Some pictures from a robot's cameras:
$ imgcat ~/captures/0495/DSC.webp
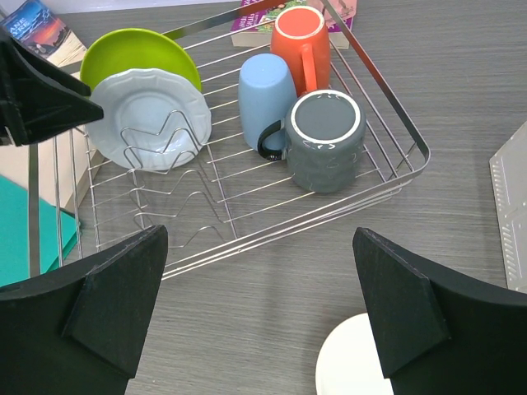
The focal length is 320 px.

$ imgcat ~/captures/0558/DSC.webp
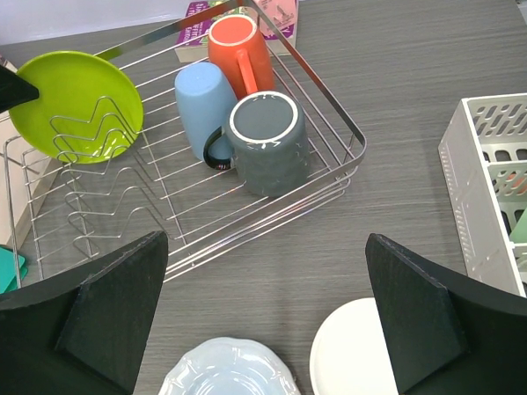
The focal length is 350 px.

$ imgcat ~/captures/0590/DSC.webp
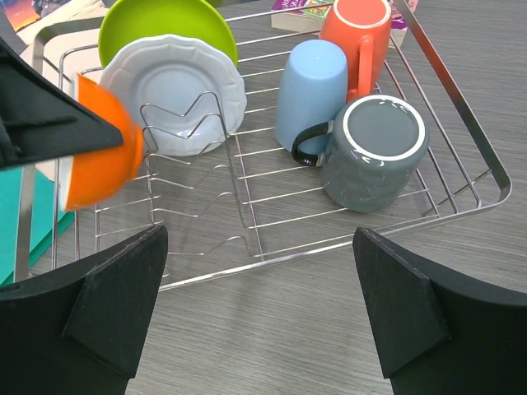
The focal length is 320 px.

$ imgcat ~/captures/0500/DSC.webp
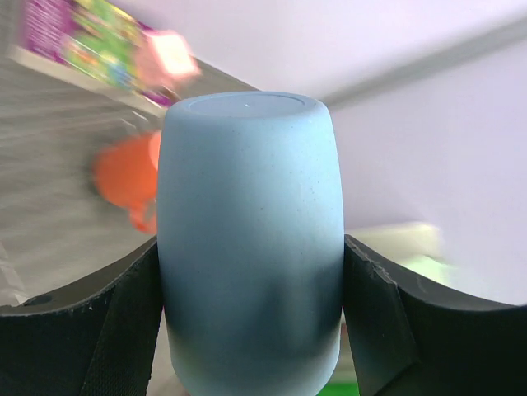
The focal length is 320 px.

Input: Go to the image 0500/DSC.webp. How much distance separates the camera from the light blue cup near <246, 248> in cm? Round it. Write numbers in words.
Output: ten centimetres
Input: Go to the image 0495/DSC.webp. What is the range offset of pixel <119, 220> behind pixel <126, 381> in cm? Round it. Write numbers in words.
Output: thirty-four centimetres
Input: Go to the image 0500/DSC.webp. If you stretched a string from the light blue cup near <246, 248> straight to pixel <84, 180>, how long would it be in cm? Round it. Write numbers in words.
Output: thirty-eight centimetres
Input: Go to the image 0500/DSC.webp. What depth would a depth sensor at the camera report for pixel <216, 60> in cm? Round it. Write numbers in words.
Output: sixty-two centimetres
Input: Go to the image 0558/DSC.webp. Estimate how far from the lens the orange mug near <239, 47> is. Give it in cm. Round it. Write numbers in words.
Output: thirty-nine centimetres
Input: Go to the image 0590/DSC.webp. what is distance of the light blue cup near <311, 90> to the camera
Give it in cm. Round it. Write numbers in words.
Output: twenty-nine centimetres
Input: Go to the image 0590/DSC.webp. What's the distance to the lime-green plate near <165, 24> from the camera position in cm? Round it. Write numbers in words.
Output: thirty-four centimetres
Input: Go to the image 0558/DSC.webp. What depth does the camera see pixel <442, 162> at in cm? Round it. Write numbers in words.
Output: forty-one centimetres
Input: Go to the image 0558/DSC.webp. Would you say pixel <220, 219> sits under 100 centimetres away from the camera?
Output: yep
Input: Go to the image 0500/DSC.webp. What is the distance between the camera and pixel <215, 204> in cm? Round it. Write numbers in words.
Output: nine centimetres
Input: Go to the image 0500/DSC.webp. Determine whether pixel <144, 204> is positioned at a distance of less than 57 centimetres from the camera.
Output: yep
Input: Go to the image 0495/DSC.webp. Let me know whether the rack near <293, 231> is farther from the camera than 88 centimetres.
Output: nope
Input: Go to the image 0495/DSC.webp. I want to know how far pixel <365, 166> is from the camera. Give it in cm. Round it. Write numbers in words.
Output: forty-three centimetres
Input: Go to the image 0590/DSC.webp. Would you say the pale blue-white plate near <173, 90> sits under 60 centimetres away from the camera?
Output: yep
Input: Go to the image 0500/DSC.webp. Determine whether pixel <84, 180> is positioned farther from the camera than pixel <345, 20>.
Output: nope
